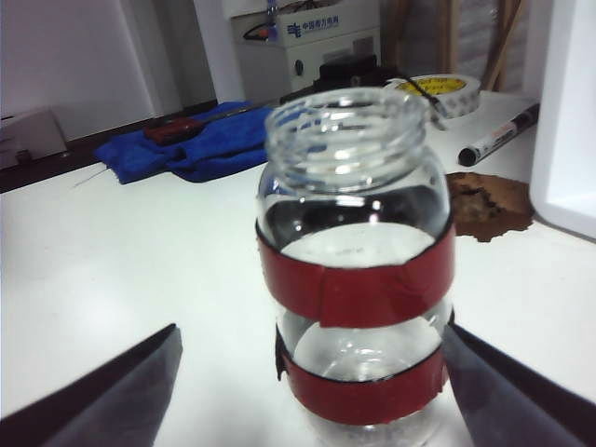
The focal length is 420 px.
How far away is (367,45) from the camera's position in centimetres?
181.0

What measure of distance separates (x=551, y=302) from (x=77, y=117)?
11.955 ft

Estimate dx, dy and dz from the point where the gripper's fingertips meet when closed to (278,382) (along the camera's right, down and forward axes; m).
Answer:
(-0.002, 0.037, 0.102)

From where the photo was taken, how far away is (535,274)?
0.779 ft

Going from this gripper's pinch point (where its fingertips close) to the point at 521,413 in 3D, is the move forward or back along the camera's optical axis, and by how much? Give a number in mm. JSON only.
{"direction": "back", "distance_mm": 29}

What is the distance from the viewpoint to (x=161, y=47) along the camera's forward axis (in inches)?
133.26

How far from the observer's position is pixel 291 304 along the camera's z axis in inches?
4.60

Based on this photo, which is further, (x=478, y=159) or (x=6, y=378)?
(x=478, y=159)

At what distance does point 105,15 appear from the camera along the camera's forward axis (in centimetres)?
311.2

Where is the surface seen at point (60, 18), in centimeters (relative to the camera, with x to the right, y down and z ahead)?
(-169.3, -143.1, 296.4)

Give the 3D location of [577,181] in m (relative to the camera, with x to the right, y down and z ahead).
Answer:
(0.169, -0.026, 0.262)

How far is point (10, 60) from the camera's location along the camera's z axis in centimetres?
287.3

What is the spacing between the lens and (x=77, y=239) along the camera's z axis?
1.160 feet

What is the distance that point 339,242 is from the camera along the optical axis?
10.8 cm

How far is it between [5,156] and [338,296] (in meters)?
3.470

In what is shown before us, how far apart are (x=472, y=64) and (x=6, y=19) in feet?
9.623

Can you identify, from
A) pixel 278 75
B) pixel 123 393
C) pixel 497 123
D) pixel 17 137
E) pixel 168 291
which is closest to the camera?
pixel 123 393

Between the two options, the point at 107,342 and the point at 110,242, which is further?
the point at 110,242

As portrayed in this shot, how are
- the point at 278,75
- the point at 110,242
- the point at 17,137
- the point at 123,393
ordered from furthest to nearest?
the point at 17,137, the point at 278,75, the point at 110,242, the point at 123,393

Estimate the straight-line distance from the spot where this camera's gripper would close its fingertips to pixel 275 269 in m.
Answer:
0.031

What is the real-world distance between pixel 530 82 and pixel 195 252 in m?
0.459

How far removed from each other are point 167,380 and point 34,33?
3597mm

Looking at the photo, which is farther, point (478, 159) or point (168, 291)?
point (478, 159)

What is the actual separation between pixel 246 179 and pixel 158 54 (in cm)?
342.9

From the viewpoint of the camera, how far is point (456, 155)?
0.398 metres

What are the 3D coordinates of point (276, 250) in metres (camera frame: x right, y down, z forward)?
(-0.007, 0.007, 0.112)

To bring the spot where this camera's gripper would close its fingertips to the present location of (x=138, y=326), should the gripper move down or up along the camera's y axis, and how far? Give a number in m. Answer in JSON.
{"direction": "down", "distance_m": 0.023}
